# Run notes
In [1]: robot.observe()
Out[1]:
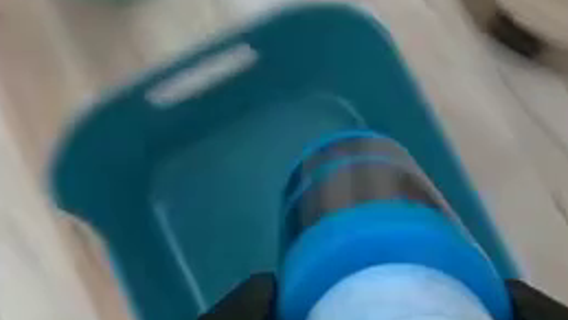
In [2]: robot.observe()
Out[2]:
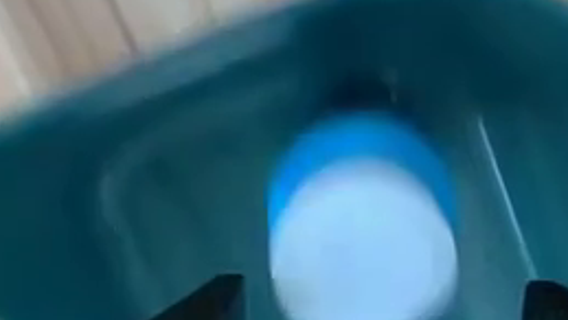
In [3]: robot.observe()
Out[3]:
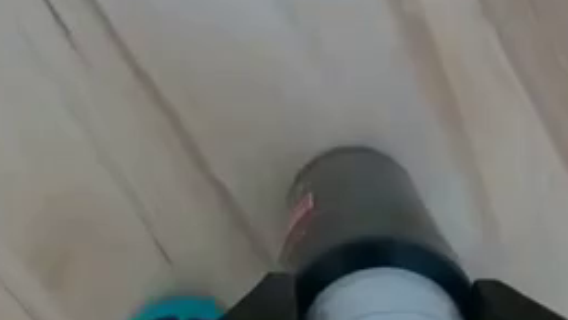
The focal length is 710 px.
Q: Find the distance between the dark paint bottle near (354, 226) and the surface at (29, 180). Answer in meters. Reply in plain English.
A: A straight line from the dark paint bottle near (354, 226) to the surface at (29, 180) would be 0.098 m long.
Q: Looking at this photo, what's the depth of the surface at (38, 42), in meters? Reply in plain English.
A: The surface at (38, 42) appears at a camera distance of 0.170 m.
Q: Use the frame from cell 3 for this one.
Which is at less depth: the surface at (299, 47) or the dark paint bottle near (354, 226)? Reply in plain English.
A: Of the two, the surface at (299, 47) and the dark paint bottle near (354, 226), the one nearest the camera is the dark paint bottle near (354, 226).
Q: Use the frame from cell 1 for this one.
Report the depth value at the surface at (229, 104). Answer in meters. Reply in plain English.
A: The distance between the lens and the surface at (229, 104) is 0.337 m.
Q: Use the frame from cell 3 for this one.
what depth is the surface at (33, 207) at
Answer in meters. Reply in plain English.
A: The distance between the lens and the surface at (33, 207) is 0.179 m.
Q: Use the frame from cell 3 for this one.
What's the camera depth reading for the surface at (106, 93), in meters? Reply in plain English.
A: Along the camera's viewing axis, the surface at (106, 93) is 0.174 m out.
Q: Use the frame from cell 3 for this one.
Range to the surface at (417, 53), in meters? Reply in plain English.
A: The surface at (417, 53) sits 0.177 m from the camera.
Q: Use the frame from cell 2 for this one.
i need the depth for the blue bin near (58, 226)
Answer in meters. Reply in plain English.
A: From the lens, the blue bin near (58, 226) is about 0.194 m away.
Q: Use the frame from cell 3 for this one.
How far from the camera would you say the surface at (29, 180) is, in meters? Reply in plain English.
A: From where the picture was taken, the surface at (29, 180) is about 0.177 m away.
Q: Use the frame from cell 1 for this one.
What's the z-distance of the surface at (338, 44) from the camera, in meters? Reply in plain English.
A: The camera is separated from the surface at (338, 44) by 0.297 m.
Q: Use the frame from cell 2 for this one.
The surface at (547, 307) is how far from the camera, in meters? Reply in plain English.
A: The surface at (547, 307) sits 0.095 m from the camera.
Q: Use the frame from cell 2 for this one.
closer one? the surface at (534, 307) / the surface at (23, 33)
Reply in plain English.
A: Of the two, the surface at (534, 307) and the surface at (23, 33), the one nearest the camera is the surface at (534, 307).
